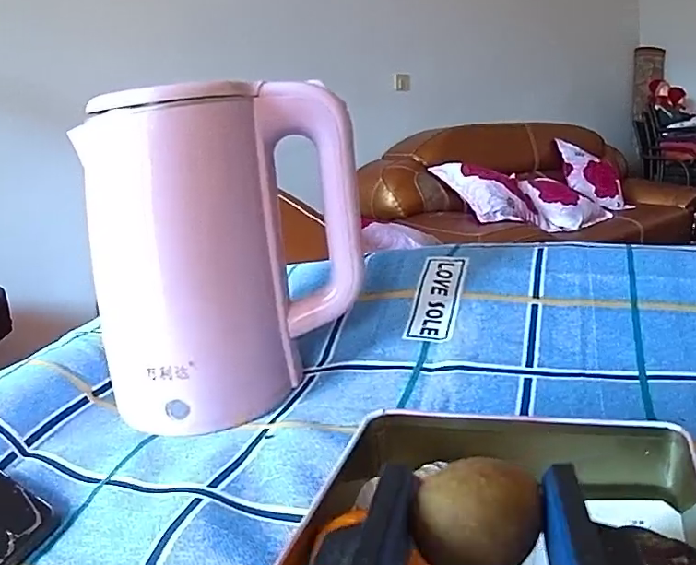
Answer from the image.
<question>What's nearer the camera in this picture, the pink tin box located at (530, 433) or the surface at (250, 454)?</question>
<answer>The nearer one is the pink tin box located at (530, 433).</answer>
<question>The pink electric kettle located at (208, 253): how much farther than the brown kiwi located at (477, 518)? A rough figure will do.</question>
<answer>About 9 in.</answer>
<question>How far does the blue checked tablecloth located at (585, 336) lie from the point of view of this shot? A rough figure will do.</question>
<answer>Approximately 15 in.</answer>
